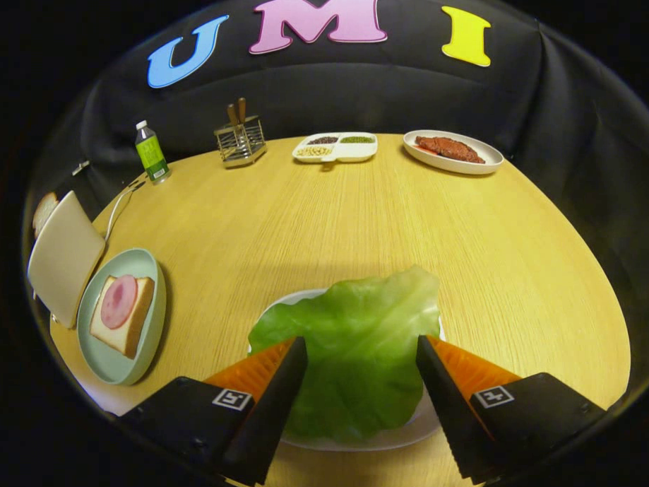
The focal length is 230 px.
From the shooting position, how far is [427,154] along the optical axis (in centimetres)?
32.4

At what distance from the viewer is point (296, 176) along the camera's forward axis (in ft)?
1.24

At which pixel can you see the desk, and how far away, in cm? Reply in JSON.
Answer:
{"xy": [359, 222], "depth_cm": 26.0}

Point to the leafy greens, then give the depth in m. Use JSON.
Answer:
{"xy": [359, 342], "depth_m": 0.133}

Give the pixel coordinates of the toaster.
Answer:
(63, 256)

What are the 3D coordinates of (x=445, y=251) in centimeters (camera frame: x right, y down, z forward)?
(11.9, 0.9, 20.6)

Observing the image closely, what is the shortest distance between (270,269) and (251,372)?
0.14 meters

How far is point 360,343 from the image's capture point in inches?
5.19

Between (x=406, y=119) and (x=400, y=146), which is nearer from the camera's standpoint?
(x=400, y=146)

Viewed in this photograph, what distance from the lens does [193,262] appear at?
25.3 cm

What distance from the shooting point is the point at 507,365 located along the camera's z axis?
10.9cm

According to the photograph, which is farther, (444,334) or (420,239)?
(420,239)

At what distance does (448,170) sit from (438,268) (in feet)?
0.80

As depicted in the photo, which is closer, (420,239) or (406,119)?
(420,239)

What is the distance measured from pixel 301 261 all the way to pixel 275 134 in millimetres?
567

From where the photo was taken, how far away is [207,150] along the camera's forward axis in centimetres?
65.1

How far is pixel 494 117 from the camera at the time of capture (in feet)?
1.60

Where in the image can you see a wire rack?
(240,140)

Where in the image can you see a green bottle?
(151, 153)

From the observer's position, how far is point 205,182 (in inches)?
17.47

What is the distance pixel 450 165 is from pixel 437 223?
15.3 cm

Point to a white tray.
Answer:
(401, 435)

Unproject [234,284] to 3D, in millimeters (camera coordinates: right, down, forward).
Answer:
(-91, 45, 217)
